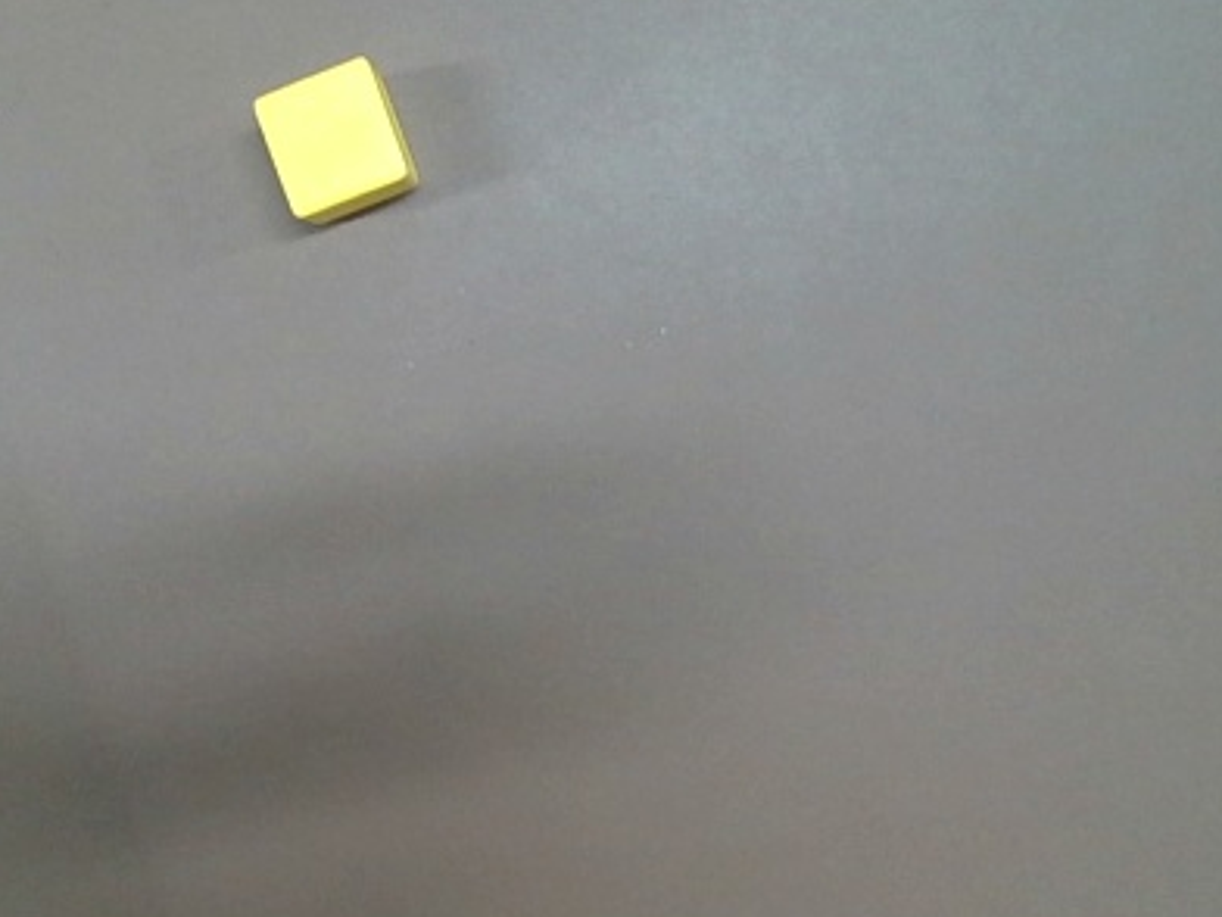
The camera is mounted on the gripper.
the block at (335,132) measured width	2.1 in
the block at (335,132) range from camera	19.0 in
